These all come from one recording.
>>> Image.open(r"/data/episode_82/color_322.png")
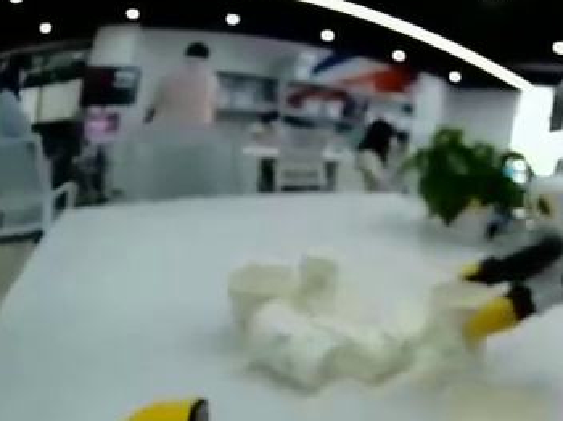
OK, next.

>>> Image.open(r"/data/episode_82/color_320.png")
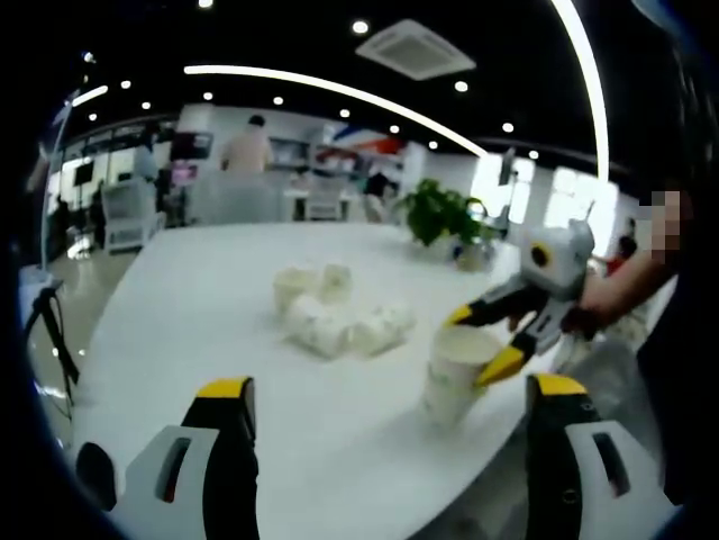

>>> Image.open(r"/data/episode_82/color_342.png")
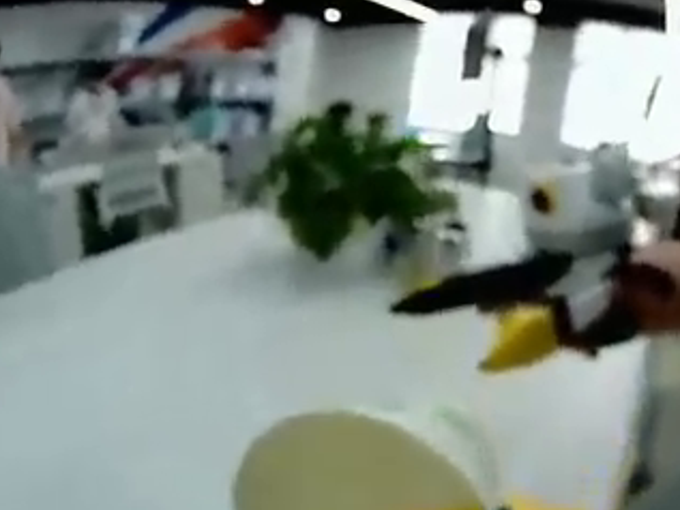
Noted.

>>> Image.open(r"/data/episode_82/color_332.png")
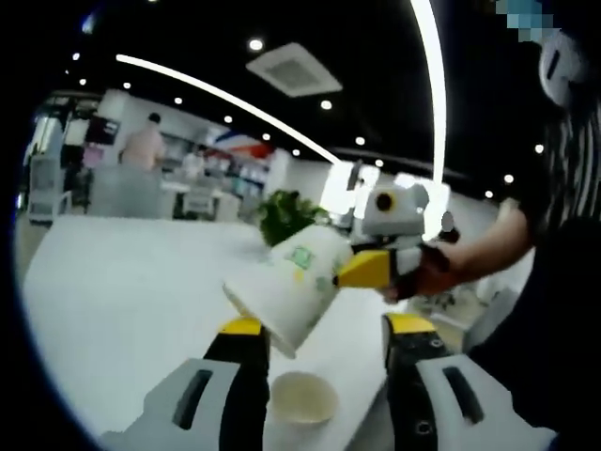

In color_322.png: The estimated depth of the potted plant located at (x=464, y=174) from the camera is 72.2 cm.
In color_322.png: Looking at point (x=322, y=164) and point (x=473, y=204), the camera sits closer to point (x=473, y=204).
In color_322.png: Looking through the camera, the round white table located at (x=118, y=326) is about 41.5 cm away.
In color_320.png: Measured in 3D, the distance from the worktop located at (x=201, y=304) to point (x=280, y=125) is 526.5 cm.
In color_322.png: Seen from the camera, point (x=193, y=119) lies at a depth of 241.7 cm.
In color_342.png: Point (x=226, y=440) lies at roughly 46.1 cm from the camera.
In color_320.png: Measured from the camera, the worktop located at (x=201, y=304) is 36.3 cm away.
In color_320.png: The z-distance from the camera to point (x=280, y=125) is 402.8 cm.
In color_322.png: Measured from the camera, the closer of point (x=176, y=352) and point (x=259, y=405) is point (x=259, y=405).
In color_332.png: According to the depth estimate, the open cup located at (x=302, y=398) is 14.9 cm from the camera.
